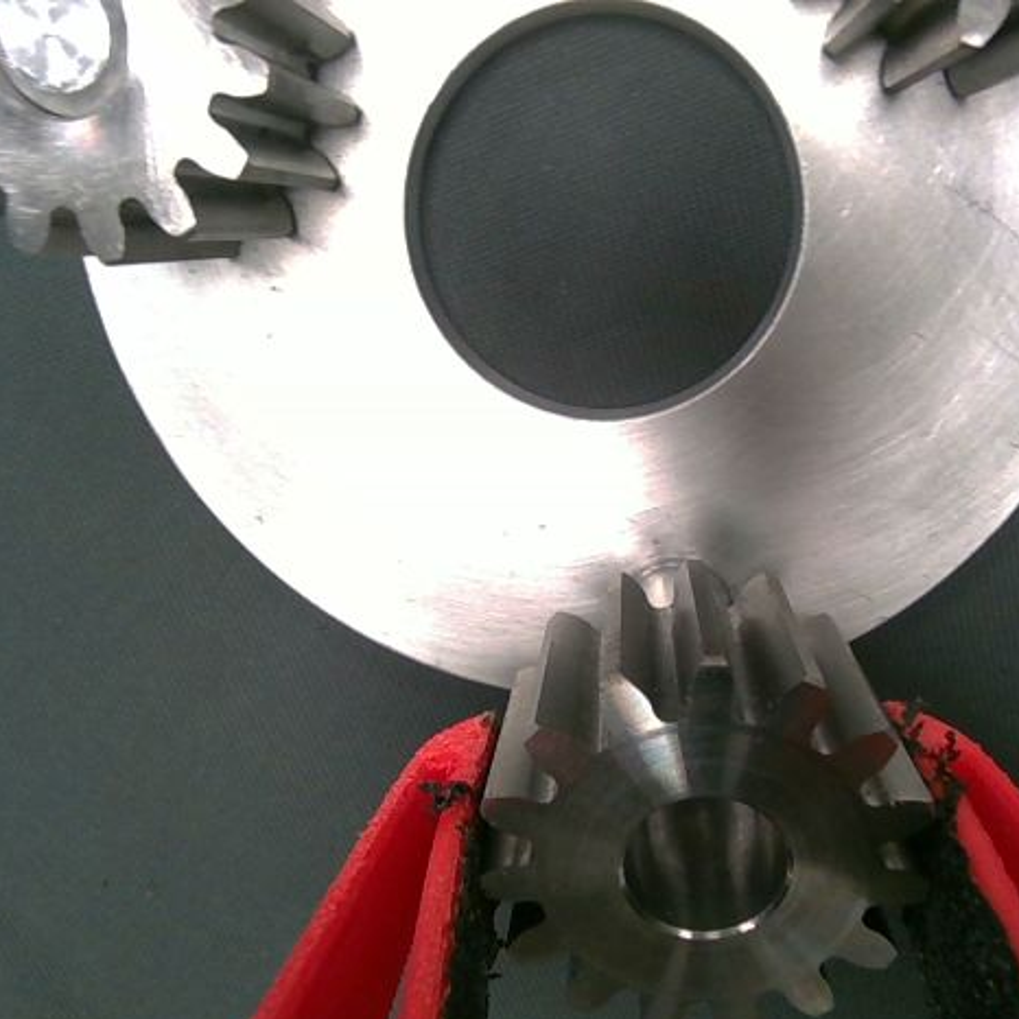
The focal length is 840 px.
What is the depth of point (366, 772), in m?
0.14
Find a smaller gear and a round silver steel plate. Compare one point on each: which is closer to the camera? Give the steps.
Smaller gear: pixel (707, 792), depth ≈ 7.4 cm
Round silver steel plate: pixel (444, 512), depth ≈ 11.9 cm
Compare the depths: 7.4 < 11.9
Closer to the camera: smaller gear
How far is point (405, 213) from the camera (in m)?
0.11
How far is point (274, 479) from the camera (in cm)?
11.8
